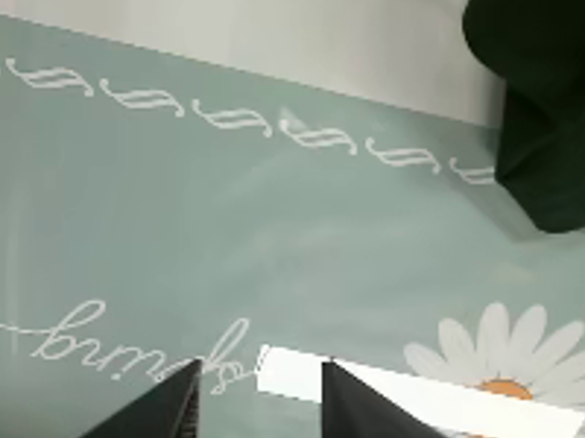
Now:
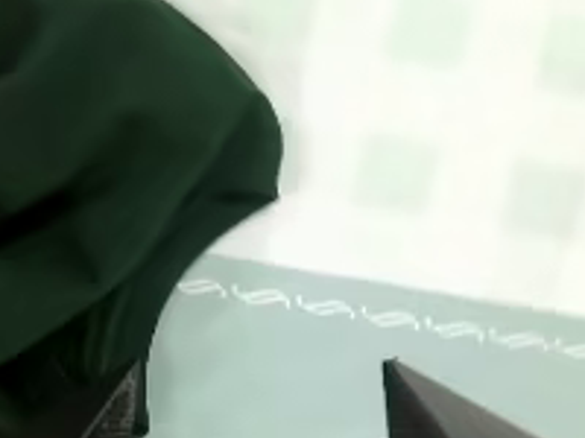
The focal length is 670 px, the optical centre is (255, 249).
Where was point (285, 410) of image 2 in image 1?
[324, 287]
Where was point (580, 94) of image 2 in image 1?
out of view
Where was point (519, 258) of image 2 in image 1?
out of view
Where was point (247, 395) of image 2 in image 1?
[278, 270]
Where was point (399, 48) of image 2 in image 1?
out of view
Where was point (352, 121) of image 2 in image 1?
out of view
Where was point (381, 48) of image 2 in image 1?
out of view
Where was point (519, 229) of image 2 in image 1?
out of view
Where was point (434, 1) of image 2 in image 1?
out of view
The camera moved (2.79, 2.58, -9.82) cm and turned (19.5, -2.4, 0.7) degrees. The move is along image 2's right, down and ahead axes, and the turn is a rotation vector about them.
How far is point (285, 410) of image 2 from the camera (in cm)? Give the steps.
Same point in image 1: (324, 287)
Lens distortion: small
Corrected for the turn = (324, 287) rotated by (-19.5, 2.4, -0.7) degrees = (362, 530)
Shift in y = 530 - 410 = 120 px
Pixels from centre = 530 - 249 = 281 px
Depth = (focal length × move down - pixels from centre × move ahead) / shift = (670 × 2.58 - 281 × (-9.82)) / 120 = (1728.6 - (-2759.42)) / 120 = 4488.02 / 120 = 37.4 cm
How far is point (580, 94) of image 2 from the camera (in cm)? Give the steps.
Same point in image 1: out of view, so can't triangulate
Depth ≈ 37.4 cm
